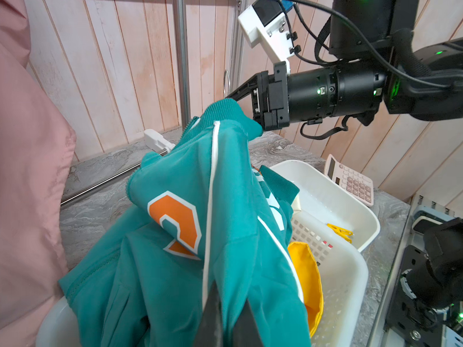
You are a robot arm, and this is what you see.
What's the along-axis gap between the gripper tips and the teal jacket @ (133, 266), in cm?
About 5.9 centimeters

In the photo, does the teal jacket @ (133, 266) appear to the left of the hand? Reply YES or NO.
YES

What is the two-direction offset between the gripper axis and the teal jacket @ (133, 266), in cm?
Left by 8.6 centimeters / down by 5.7 centimeters

